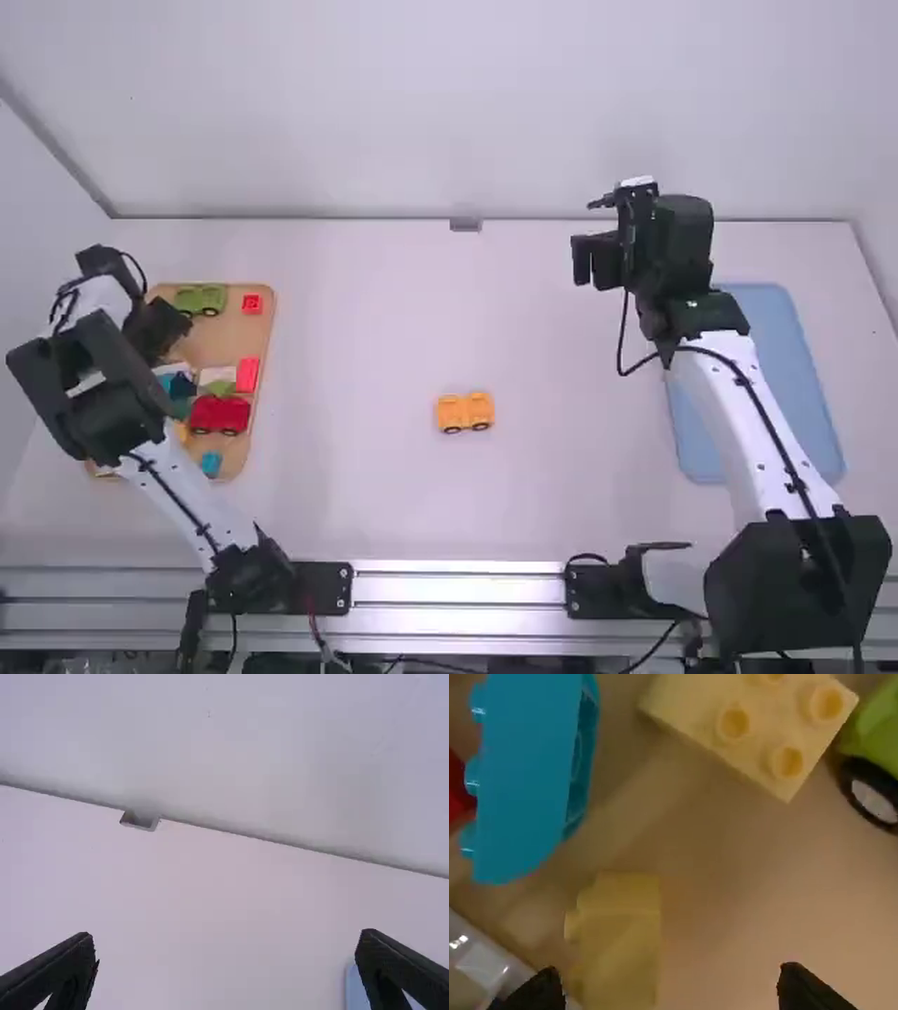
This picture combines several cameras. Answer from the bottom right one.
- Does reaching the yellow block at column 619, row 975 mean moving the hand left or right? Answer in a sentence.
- In the photo, the yellow block at column 619, row 975 is found to the left of the gripper.
